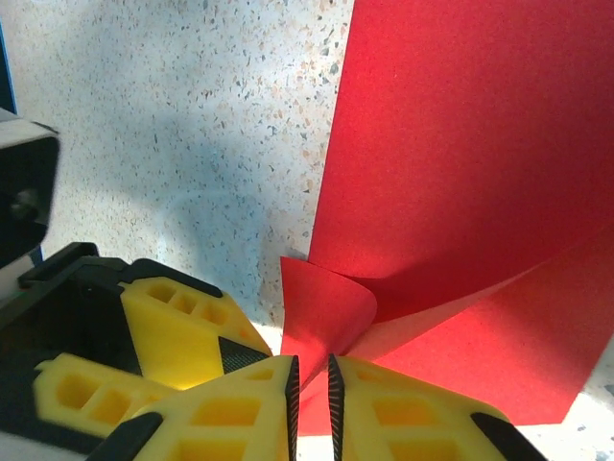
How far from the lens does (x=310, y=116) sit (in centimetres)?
13.7

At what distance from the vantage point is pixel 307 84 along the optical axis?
13.6 centimetres

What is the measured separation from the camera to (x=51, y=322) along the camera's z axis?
13.1 cm

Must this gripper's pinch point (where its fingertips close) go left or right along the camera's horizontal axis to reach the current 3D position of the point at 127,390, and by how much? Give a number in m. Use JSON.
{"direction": "left", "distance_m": 0.053}

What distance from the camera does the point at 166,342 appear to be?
142mm

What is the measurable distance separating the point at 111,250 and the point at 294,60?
0.250 meters

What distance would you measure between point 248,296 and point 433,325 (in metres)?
0.097

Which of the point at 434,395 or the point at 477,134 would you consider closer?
the point at 434,395

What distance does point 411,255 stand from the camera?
117mm

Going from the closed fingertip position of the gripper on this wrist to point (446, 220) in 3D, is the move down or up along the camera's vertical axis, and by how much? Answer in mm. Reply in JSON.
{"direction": "up", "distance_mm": 39}

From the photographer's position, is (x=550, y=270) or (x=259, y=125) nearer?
(x=550, y=270)

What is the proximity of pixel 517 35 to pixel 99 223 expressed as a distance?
335mm

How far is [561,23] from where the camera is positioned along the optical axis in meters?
0.082

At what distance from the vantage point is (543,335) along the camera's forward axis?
9.4 centimetres

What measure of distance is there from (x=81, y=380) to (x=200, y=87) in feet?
0.453

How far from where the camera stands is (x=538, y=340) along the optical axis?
0.095 meters

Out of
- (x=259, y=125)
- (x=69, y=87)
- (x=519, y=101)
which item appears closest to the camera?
(x=519, y=101)

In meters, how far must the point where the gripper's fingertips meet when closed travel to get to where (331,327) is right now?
0.053

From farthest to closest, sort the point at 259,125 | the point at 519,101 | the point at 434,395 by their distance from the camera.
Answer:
the point at 259,125
the point at 519,101
the point at 434,395

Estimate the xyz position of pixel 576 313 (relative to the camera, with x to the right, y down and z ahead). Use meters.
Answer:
(0.064, 0.019, 0.088)

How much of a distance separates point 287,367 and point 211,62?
0.148 metres

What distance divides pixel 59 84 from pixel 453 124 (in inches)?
14.67

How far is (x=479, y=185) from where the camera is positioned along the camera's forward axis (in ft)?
0.327

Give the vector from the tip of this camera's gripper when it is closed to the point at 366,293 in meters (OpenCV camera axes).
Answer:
(0.019, -0.014, 0.038)

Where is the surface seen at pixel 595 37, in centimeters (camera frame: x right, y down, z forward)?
(6.0, -4.1, 7.8)

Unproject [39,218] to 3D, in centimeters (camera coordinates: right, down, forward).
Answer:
(-9.0, -0.5, 12.4)

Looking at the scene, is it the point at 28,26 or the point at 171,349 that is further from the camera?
the point at 28,26
